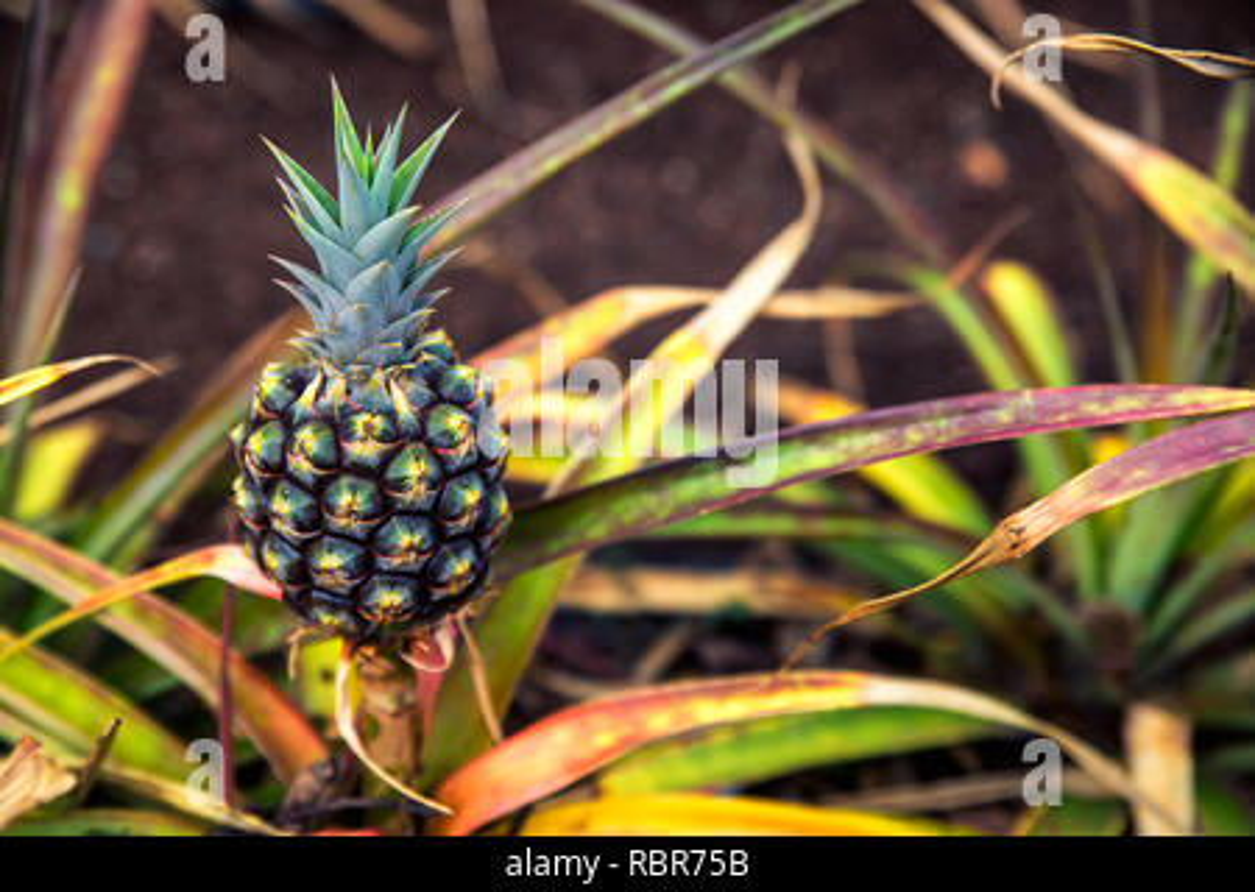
the red-tinged leaf at column 695, row 712 distance from viewpoint ... 77.8 centimeters
line length the red-tinged leaf at column 695, row 712 to the pineapple at column 372, row 413 ... 22.3 centimeters
the pineapple range from camera ... 65.0 centimeters
